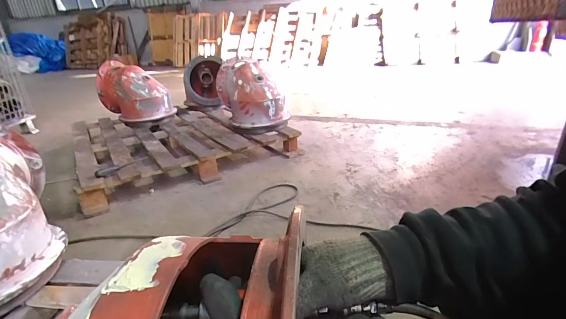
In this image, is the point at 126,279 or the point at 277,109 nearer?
the point at 126,279

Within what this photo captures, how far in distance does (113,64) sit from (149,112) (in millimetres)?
422

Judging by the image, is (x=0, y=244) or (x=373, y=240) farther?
(x=0, y=244)

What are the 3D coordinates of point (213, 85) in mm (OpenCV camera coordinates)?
(-482, -514, 2144)

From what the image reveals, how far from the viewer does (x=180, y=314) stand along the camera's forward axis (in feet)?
1.08

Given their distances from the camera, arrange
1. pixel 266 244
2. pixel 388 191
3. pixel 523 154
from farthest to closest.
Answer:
pixel 523 154 → pixel 388 191 → pixel 266 244

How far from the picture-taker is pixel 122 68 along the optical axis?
6.075 ft

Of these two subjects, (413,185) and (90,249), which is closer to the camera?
(90,249)

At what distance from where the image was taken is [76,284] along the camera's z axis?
74.1 cm

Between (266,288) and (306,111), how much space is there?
210.0 cm

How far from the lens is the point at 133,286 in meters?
0.25

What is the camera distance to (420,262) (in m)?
0.29

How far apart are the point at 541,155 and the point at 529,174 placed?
0.19 m

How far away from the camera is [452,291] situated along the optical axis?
0.987 feet

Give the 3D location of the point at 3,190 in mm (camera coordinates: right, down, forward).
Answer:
(-637, 70, 704)

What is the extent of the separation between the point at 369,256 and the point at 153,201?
1145 mm

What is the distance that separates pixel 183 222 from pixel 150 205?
7.79 inches

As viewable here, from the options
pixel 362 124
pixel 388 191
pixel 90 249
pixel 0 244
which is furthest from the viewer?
pixel 362 124

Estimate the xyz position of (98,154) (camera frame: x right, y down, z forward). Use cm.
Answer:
(-103.5, -2.7, 172.8)

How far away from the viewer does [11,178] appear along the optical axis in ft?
2.42

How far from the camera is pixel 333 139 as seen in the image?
1708 millimetres

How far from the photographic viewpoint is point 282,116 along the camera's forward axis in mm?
1560

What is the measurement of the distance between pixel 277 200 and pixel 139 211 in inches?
20.93
